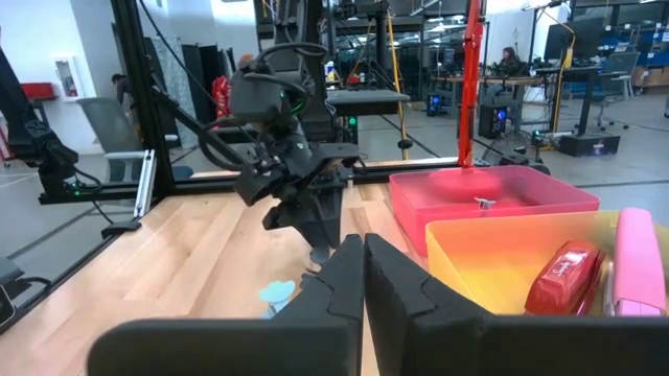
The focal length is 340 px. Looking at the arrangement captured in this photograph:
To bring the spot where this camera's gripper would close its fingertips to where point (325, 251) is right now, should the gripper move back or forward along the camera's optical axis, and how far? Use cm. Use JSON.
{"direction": "forward", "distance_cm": 30.5}

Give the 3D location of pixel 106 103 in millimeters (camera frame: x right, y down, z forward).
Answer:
(-1466, -560, 2179)

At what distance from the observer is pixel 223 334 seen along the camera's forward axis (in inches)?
1.34

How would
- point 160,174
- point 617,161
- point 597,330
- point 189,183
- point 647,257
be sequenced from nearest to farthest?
point 597,330, point 647,257, point 160,174, point 189,183, point 617,161

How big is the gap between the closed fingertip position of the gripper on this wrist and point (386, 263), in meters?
0.03

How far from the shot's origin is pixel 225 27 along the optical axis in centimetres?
478.0

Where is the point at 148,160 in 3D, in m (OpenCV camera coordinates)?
(-0.382, -0.062, 0.704)

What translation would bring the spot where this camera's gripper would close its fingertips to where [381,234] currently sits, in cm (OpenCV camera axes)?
(6.7, 5.2, 42.4)

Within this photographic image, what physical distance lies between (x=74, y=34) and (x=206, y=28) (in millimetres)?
1589

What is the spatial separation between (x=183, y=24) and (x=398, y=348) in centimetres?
558.6

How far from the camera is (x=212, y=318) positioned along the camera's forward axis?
0.37m

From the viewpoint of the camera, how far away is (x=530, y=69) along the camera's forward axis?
402.5 cm

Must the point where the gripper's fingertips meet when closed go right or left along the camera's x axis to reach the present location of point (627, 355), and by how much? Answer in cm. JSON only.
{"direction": "right", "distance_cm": 2.0}

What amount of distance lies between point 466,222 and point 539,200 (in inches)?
9.18

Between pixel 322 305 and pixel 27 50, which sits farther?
pixel 27 50

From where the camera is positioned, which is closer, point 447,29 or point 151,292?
point 151,292

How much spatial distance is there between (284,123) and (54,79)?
476.3 cm

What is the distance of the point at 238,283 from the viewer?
427mm

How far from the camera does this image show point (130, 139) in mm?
2217

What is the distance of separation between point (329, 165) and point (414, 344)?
31.8 centimetres

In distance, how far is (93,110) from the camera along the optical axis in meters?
2.12

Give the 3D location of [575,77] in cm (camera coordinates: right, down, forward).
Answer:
(259.5, -119.5, 356.4)

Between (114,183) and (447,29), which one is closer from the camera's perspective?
(114,183)

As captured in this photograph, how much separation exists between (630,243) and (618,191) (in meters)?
3.12

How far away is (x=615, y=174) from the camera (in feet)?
10.01

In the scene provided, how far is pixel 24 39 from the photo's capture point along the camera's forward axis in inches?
144.02

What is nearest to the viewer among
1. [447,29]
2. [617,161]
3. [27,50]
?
[617,161]
